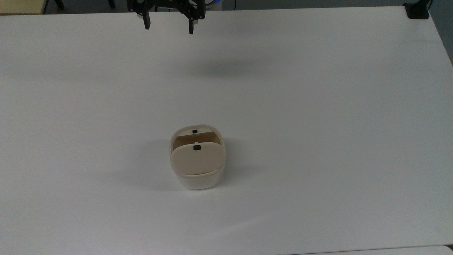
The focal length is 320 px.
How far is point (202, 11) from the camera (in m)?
0.616
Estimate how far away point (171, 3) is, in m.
0.591
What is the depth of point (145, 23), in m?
0.653
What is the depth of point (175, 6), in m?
0.602
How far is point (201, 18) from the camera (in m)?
0.626
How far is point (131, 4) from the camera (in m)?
0.612
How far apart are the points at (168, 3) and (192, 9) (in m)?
0.052
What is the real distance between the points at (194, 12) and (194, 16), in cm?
0.8
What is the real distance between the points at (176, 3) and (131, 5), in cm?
9.3
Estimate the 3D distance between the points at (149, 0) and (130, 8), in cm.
5.0
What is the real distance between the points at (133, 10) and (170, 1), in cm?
8.7
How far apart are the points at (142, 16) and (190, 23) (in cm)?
10.0
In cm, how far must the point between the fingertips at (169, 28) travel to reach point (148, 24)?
4.3
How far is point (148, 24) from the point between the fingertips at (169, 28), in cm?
4.4
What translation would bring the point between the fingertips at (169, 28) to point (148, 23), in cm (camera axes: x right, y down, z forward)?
-4.2, -0.6, -1.2
